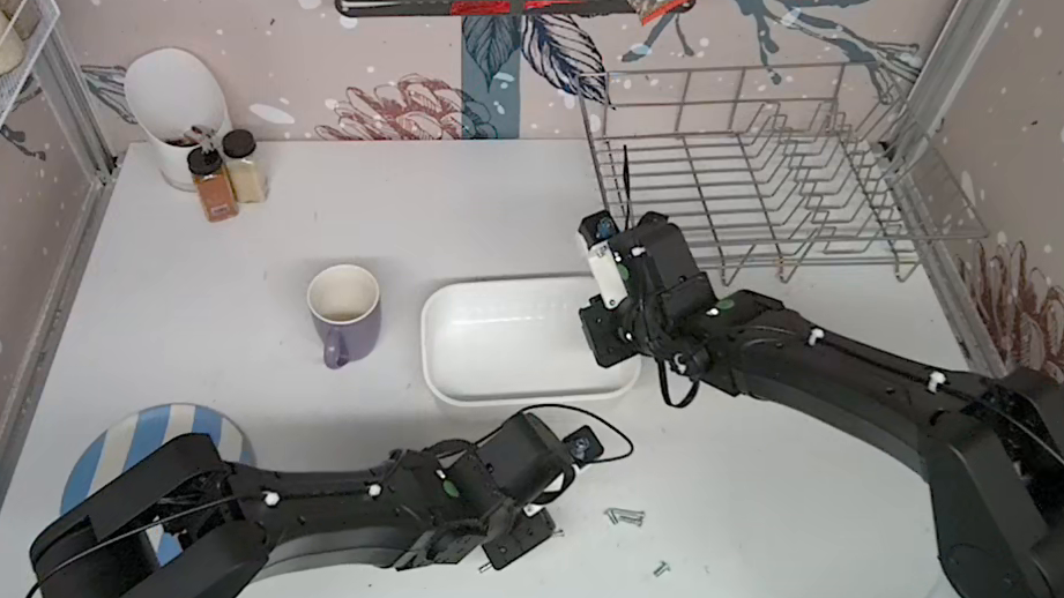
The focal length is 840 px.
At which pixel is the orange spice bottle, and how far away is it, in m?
(220, 199), 1.130 m
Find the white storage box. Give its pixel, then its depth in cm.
(486, 339), 103.4 cm
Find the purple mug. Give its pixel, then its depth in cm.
(343, 299), 98.8 cm
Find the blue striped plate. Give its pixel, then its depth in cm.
(132, 439), 95.0 cm
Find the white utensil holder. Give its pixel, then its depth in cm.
(181, 101), 112.9 cm
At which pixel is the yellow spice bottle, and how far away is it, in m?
(251, 181), 1.147 m
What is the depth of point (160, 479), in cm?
48.5
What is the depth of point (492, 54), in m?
1.177
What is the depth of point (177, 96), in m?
1.121
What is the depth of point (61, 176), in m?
1.197
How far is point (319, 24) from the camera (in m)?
1.130
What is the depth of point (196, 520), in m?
0.503
